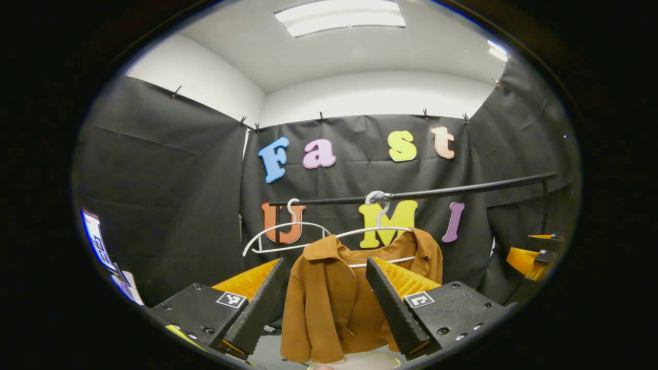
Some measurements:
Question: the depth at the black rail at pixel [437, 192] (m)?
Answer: 0.264

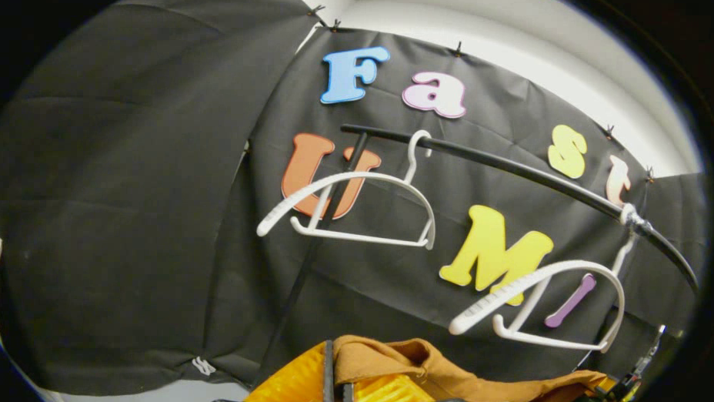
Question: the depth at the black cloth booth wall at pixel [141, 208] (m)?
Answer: 0.505

